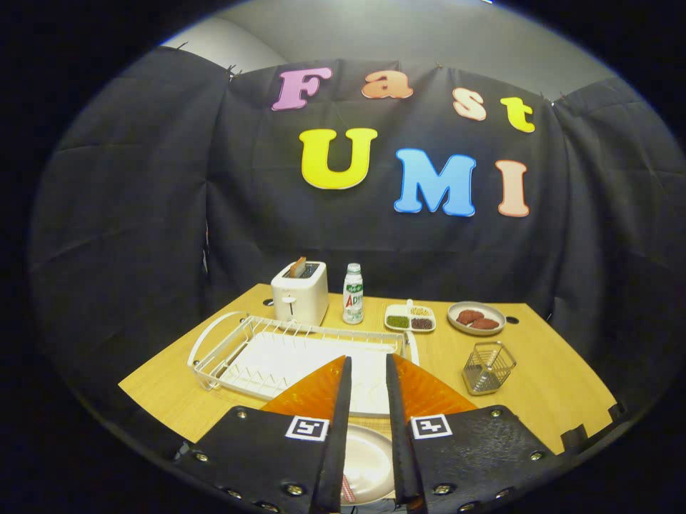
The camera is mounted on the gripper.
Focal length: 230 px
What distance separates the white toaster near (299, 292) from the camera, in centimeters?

56.1 centimeters.

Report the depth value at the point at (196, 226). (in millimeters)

894 millimeters.

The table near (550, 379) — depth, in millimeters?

287 millimeters.

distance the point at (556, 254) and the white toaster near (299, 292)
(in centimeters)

115.3 centimeters.

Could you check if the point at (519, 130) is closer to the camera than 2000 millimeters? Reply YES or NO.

YES.

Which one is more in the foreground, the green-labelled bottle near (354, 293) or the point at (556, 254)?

The green-labelled bottle near (354, 293).

